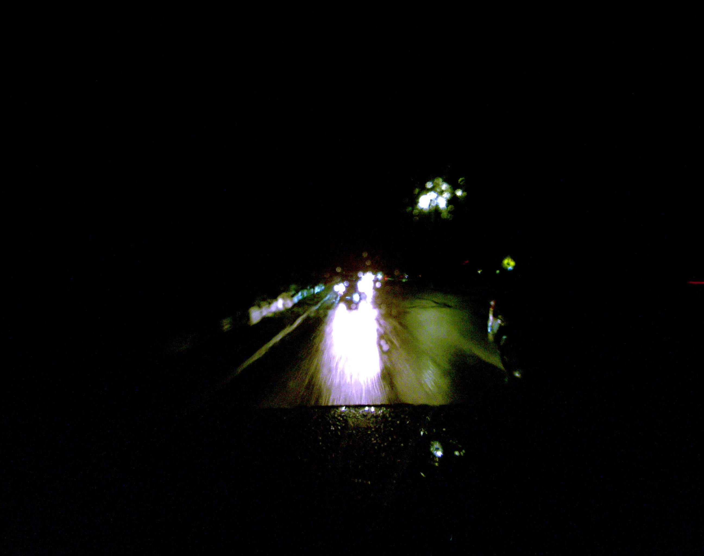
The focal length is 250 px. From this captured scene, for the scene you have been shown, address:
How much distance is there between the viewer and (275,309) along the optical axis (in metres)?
8.88

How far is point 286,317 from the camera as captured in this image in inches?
339

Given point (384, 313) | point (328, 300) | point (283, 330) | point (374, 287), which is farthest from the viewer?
point (374, 287)

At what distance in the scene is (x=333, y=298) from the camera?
18573 millimetres

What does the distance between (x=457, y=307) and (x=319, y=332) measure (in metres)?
7.38

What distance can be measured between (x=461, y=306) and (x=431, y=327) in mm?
5187

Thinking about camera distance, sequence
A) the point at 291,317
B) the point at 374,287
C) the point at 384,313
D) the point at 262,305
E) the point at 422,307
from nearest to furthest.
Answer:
the point at 262,305 → the point at 291,317 → the point at 384,313 → the point at 422,307 → the point at 374,287

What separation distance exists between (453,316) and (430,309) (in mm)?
2287

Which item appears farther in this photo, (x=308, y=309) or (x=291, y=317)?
(x=308, y=309)

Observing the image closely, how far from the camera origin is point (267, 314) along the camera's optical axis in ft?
26.6

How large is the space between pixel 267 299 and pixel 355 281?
876cm

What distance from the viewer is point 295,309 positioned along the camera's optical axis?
10.8 meters

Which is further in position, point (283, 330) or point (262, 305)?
point (262, 305)

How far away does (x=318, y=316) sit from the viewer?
10419mm

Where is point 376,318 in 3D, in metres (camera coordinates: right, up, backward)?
(0.91, -1.46, -9.63)

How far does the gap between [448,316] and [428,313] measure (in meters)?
0.94

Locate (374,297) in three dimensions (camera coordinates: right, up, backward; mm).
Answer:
(1580, -1228, -18511)

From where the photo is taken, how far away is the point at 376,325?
823cm

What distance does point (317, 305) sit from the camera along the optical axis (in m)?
13.2

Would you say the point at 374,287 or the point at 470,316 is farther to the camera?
the point at 374,287

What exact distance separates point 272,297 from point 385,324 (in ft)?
13.4

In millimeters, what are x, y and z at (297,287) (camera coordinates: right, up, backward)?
(-2932, -372, -13031)

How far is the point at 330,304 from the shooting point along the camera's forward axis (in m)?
14.5
